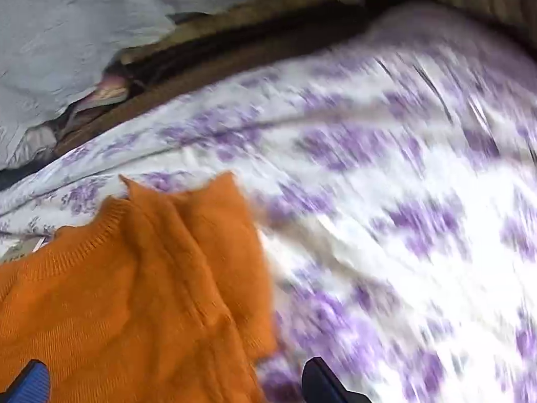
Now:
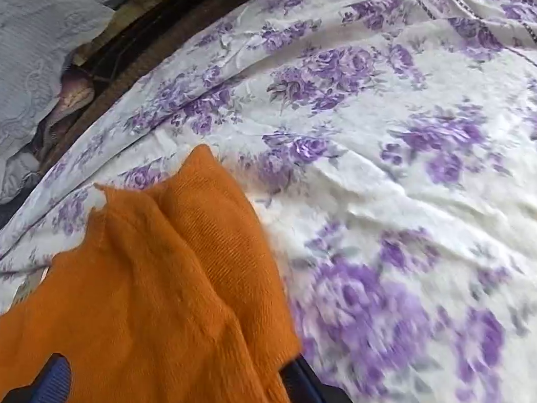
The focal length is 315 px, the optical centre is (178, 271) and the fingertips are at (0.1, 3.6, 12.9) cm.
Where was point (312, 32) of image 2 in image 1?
[344, 105]
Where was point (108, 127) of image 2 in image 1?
[140, 130]
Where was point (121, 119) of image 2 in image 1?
[155, 127]
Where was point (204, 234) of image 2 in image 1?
[216, 245]
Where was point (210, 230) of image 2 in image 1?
[222, 243]
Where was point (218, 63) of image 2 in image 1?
[257, 107]
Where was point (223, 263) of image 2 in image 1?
[228, 272]
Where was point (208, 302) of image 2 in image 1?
[211, 298]
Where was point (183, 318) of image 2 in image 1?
[186, 305]
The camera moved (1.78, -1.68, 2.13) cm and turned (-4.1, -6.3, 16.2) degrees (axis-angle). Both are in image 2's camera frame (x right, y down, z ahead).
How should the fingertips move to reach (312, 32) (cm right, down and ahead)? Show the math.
Match in image 1: (344, 105)
Lens distortion: too large to triangulate
Depth ~ 14.9 cm
Right of the camera ~ 8.9 cm
Down from the camera ~ -15.8 cm
From the fingertips = (right, down, depth) - fingertips = (8.9, -15.8, 14.9) - (0.1, 3.6, 12.9) = (8.8, -19.4, 2.0) cm
Between the fingers? no
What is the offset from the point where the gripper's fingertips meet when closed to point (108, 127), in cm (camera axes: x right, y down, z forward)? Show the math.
Match in image 1: (140, 130)
Lens distortion: significant, but it mostly cancels in the depth
With the camera's turn undone = (140, 130) rotated by (4.1, 6.3, -16.2) degrees = (132, 116)
Disparity in x = 132 - 108 = 24 px
Pixels from centre = 132 - 178 = -46 px
Depth = (focal length * move right - pixels from centre * move ahead) / disparity = (315 * 1.78 - (-46) * 2.13) / 24 = (560.7 - (-97.98)) / 24 = 658.68 / 24 = 27.4 cm
Right of the camera ~ -6.6 cm
Down from the camera ~ -13.7 cm
From the fingertips = (right, down, depth) - fingertips = (-6.6, -13.7, 27.4) - (0.1, 3.6, 12.9) = (-6.7, -17.3, 14.5) cm
Between the fingers? no
